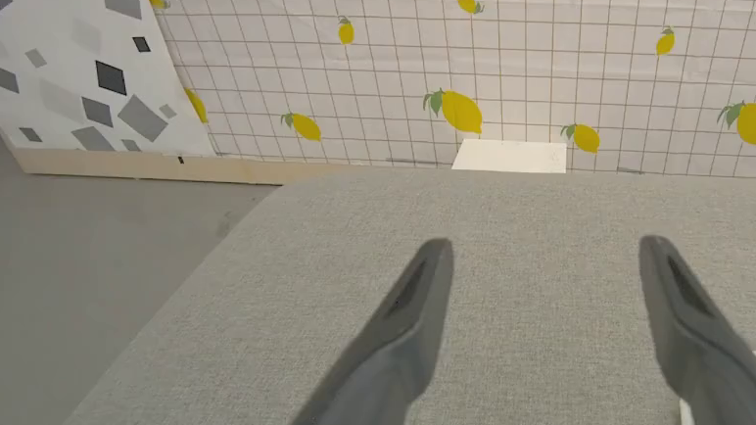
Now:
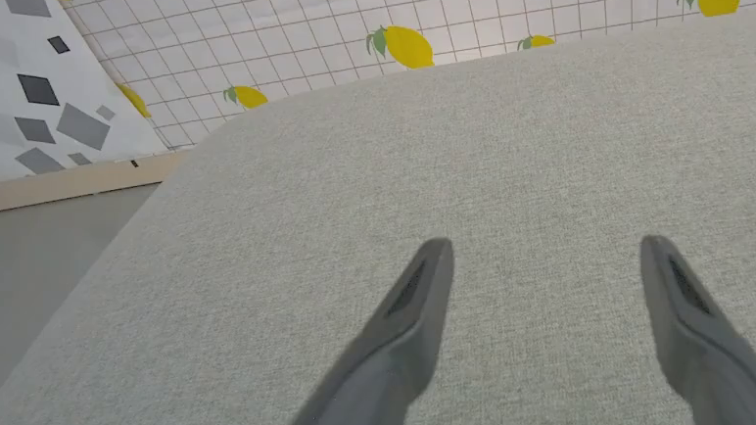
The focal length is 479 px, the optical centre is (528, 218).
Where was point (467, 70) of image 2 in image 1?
[520, 191]
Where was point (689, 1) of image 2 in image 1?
[729, 122]
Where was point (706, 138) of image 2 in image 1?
hidden
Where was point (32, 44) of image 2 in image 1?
[117, 38]
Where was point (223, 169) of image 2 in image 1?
[289, 248]
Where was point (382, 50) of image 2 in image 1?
[436, 109]
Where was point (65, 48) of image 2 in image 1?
[146, 48]
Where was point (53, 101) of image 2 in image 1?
[121, 90]
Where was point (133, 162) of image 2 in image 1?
[180, 158]
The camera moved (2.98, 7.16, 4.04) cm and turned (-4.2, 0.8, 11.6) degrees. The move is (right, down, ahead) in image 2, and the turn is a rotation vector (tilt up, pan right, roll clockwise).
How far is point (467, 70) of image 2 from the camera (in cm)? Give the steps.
Same point in image 1: (520, 191)
Lens distortion: small
Without the rotation = (520, 191) rotated by (4.2, -0.8, -11.6) degrees = (504, 159)
Shift in y = 159 − 70 = 89 px
Pixels from centre = 159 − 218 = -59 px
Depth = (focal length × move down − pixels from centre × move ahead) ÷ shift = (479 × 7.16 − (-59) × 4.04) ÷ 89 = (3429.64 − (-238.36)) ÷ 89 = 3668 ÷ 89 = 41.2 cm
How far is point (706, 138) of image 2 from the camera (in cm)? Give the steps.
Same point in image 1: hidden, so can't triangulate
Depth ≈ 26.5 cm
